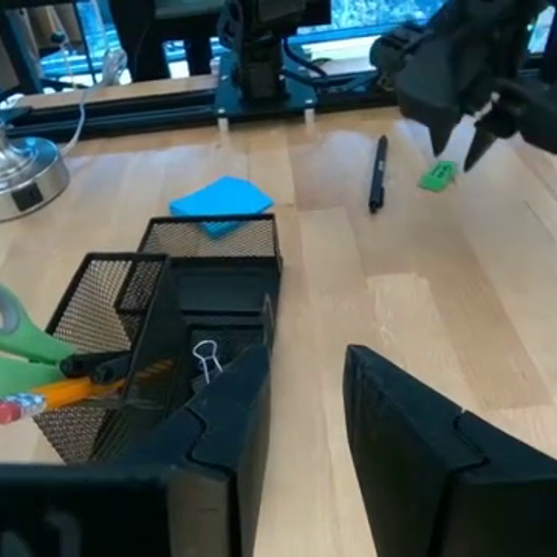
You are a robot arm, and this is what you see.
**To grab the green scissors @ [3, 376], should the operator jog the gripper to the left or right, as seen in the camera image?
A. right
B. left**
B.

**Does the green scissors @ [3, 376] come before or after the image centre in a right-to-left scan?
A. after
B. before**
A.

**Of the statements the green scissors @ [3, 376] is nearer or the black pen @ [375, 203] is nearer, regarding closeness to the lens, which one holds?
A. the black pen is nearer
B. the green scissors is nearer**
B.

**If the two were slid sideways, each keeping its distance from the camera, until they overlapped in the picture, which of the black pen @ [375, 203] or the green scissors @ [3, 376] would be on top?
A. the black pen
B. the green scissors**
B.

